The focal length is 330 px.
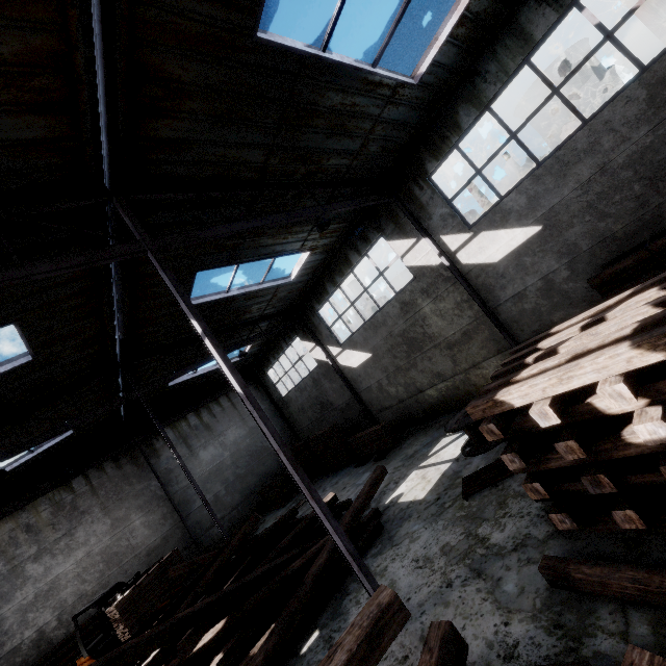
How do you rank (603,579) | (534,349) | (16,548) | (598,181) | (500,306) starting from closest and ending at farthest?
(603,579)
(534,349)
(598,181)
(500,306)
(16,548)

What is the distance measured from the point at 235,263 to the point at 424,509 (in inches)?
339

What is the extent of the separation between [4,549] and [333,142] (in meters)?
20.6

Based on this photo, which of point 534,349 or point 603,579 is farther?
point 534,349

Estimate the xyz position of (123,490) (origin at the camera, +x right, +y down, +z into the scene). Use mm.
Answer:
(-10655, 8011, 16922)

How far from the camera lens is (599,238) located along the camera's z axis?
791 centimetres

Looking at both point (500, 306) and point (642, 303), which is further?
point (500, 306)

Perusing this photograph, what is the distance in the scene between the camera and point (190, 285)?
10.3 metres

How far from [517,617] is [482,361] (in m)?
8.22

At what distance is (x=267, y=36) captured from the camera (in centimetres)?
536

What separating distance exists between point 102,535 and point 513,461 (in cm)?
1923

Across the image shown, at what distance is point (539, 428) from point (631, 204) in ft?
21.0

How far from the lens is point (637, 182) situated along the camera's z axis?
714cm

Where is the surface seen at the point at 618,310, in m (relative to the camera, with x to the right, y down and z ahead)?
(3.79, -0.30, 4.42)

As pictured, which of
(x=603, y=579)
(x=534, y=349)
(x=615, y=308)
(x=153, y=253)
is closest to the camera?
(x=603, y=579)

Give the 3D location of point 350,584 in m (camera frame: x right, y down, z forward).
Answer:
(0.35, 5.10, 6.76)

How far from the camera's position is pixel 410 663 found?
167 inches

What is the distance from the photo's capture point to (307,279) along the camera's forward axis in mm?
14836

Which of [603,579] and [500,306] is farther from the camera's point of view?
[500,306]

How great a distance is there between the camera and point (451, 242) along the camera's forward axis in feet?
34.0

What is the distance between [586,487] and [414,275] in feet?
28.6

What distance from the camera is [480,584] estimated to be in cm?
465

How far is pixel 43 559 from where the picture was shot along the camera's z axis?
47.8 feet
